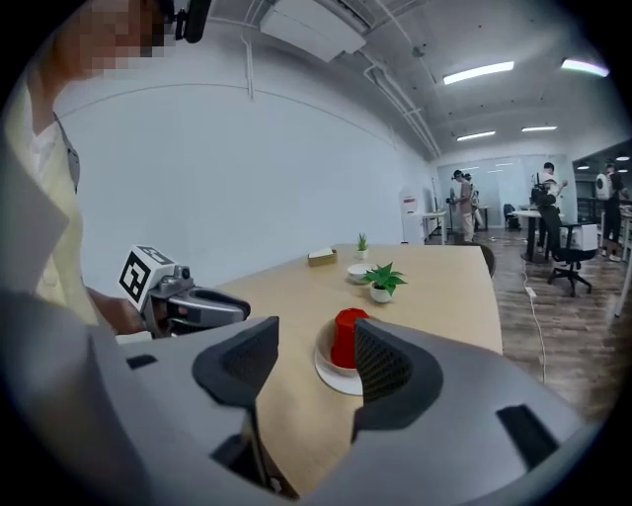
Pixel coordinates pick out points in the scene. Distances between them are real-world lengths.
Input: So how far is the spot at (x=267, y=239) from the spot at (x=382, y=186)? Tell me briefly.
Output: ~1.84 metres
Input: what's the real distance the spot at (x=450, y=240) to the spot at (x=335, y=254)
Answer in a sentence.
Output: They're about 4.18 metres apart.
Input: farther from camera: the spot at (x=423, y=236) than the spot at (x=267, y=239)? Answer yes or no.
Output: Yes.
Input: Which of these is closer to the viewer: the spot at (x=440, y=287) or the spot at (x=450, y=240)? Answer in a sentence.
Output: The spot at (x=440, y=287) is closer to the camera.
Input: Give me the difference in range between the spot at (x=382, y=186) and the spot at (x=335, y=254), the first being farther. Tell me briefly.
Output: by 1.17 metres
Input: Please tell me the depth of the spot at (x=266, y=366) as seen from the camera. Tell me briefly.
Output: Approximately 0.08 metres.
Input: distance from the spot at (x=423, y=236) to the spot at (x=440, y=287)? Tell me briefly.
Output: roughly 2.59 metres
